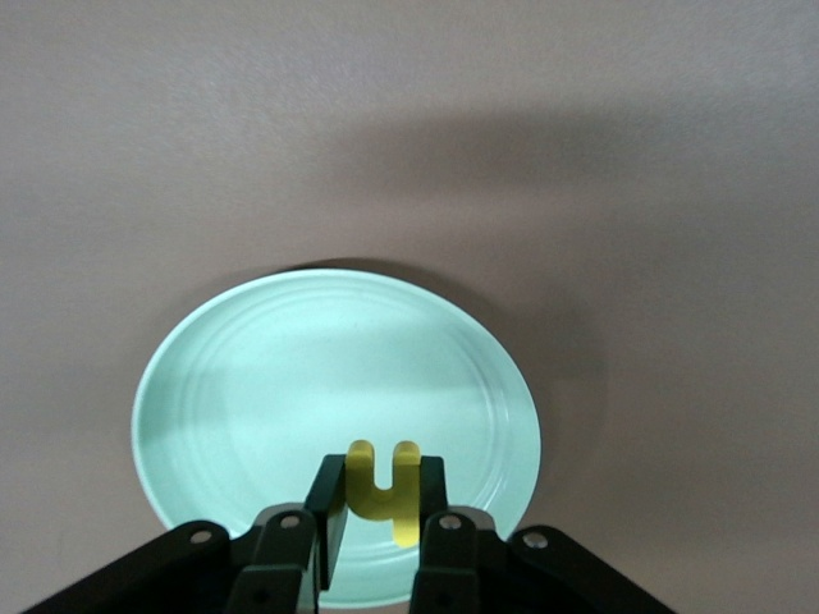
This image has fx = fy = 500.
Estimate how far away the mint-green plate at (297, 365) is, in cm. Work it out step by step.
Real size ≈ 18.6 cm
Edge pixels: (136, 402), (533, 404)
Size in the image = √((533 − 136)² + (404 − 402)²) = 397 px
Depth = focal length × real size / size in the image = 500 × 18.6 / 397 = 23.4 cm
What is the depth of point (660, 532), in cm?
29.6
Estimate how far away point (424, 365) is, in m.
0.25
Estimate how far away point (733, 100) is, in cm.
21.2
